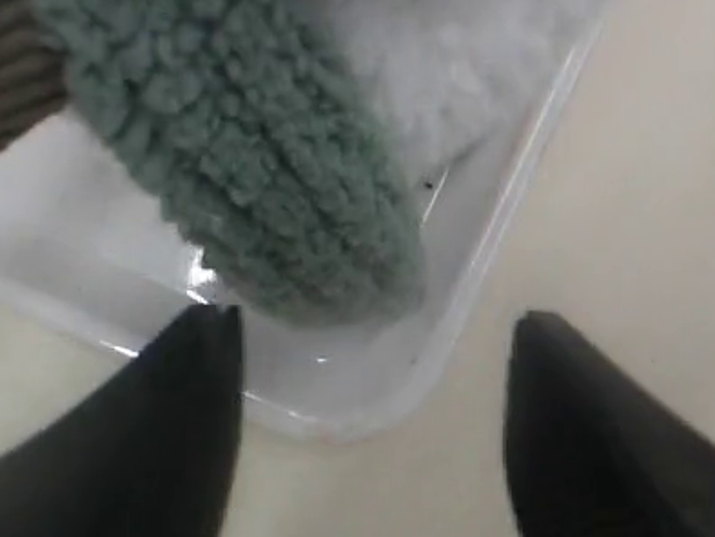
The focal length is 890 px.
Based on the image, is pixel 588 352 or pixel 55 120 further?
pixel 55 120

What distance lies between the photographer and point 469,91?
0.14m

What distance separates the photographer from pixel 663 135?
24.6 centimetres

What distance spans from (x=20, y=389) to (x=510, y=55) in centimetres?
16.4

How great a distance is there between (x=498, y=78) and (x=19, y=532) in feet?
0.32

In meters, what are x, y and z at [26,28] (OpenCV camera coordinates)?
(-0.039, -0.029, 0.106)

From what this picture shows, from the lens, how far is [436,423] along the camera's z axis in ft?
0.80

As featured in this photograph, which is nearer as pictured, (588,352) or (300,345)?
(588,352)

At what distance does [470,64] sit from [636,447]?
0.07 metres

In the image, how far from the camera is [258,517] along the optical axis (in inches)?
9.56

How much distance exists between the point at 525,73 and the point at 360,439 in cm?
13.0

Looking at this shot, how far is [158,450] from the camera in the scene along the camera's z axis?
0.08 m

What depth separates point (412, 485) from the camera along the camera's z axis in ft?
0.80

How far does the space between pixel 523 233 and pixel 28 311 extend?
0.13m

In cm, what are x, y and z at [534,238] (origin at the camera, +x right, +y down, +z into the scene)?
(4.9, -0.8, 24.4)

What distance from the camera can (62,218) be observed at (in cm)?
23.6

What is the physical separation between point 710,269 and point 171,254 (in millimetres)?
147

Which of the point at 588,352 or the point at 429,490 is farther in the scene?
the point at 429,490

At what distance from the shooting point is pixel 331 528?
0.800ft

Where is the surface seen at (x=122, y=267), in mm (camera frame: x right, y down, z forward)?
(-61, -1, 237)

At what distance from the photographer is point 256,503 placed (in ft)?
0.80
